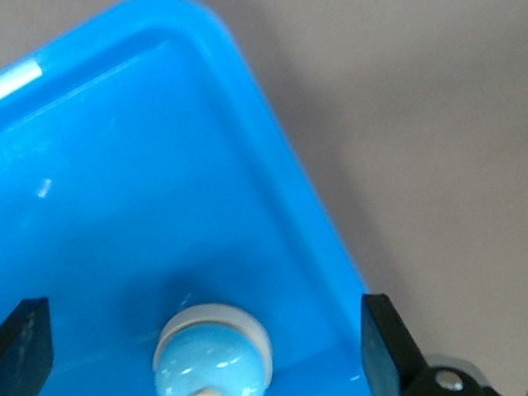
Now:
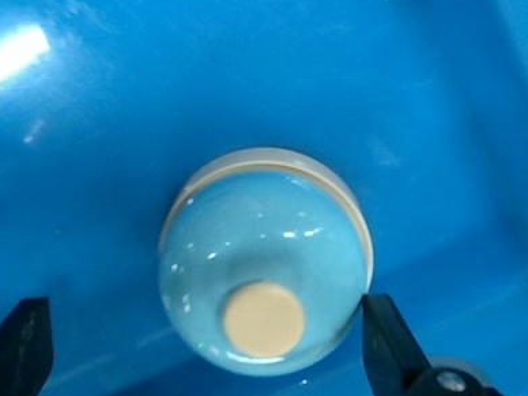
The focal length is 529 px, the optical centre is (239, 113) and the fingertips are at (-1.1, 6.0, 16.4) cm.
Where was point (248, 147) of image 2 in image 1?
[204, 302]
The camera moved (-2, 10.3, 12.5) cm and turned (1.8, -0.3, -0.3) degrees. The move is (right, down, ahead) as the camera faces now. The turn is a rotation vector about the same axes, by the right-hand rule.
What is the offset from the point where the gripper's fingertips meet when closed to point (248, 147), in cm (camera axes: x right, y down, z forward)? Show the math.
In image 1: (204, 302)
Lens distortion: small
Without the rotation = (204, 302) rotated by (-1.8, 0.3, 0.3) degrees = (205, 321)
Parallax in y = 321 - 147 = 174 px
Pixels from centre = 321 - 113 = 208 px
Depth = (focal length * move down - pixels from centre * move ahead) / parallax = (529 * 10.3 - 208 * 12.5) / 174 = (5448.7 - 2600) / 174 = 2848.7 / 174 = 16.4 cm
Right of the camera = (x - centre x) * depth / focal length = (248 - 239) * 16.4 / 529 = 0.3 cm
Down from the camera = (y - centre y) * depth / focal length = (147 - 113) * 16.4 / 529 = 1.1 cm
Offset = (right, down, depth) - fingertips = (0.3, 1.1, 16.4) - (-1.1, 6.0, 16.4) = (1.4, -4.9, 0.0) cm
Is that point where the fingertips would close? no
